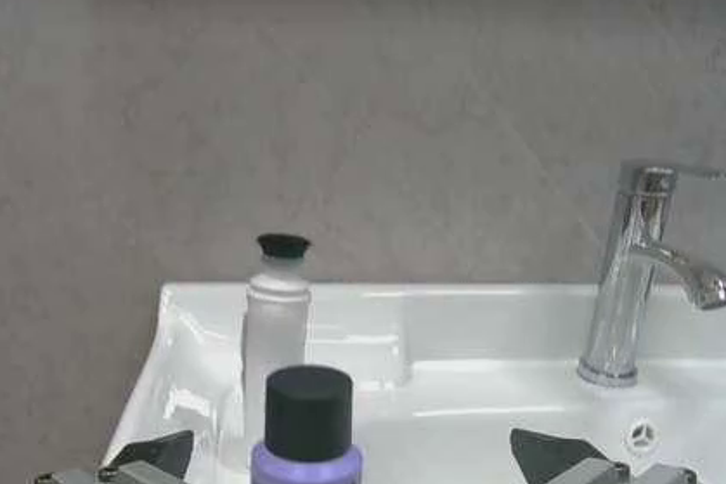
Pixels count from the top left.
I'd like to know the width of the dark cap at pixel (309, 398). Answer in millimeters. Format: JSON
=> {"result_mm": 32}
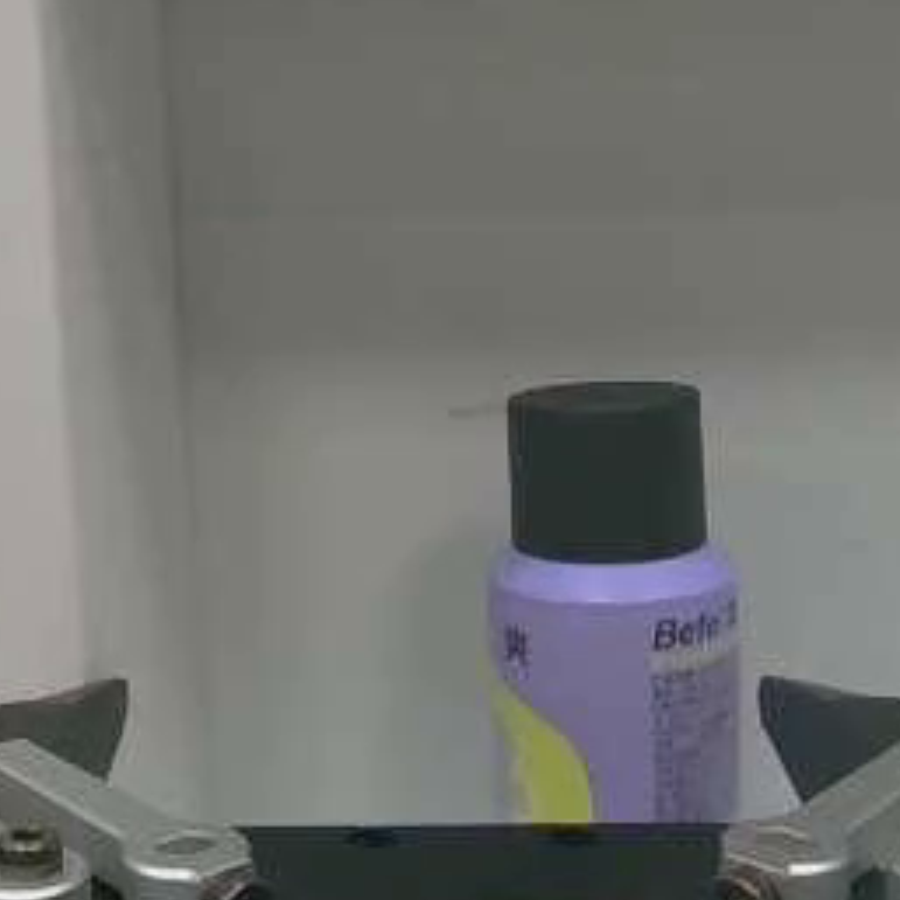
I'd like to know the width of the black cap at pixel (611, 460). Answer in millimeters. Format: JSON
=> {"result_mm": 32}
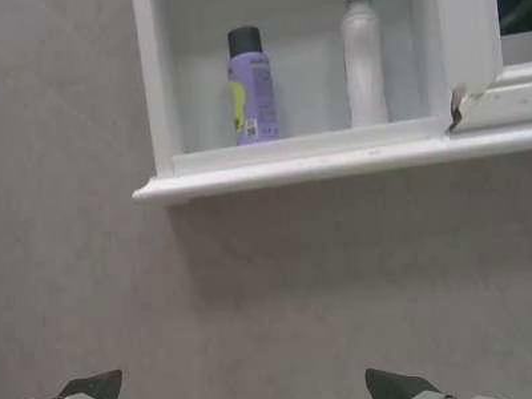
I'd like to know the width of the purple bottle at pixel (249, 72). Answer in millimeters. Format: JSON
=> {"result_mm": 42}
